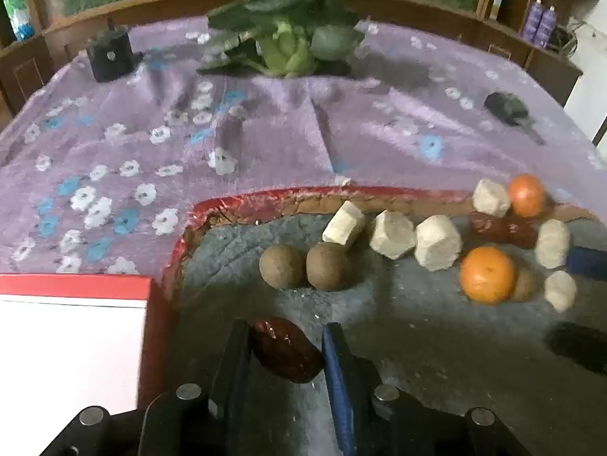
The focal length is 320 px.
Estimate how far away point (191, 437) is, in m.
0.068
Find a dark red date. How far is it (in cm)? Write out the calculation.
Pixel: (281, 345)
Endpoints: (257, 319), (310, 380)
Span in the image = sqrt((310 - 257)**2 + (380 - 319)**2) = 81 px
Real span ~ 3.1 cm
Depth = focal length * real span / span in the image = 320 * 3.1 / 81 = 12.2 cm
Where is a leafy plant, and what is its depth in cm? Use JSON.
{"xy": [290, 22], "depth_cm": 26.0}
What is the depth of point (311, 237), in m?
0.185
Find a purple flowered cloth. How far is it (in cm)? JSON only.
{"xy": [92, 179], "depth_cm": 22.3}
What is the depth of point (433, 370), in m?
0.146
